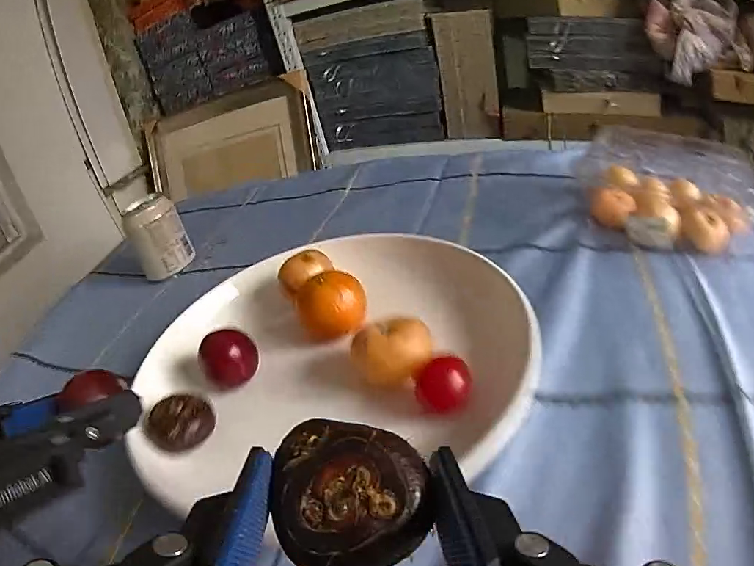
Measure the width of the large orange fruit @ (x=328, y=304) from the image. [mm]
46 millimeters

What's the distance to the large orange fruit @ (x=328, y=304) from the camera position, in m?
0.288 meters

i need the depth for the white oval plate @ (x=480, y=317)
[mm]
277 millimeters

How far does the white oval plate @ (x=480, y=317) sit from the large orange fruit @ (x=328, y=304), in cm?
9.7 centimeters

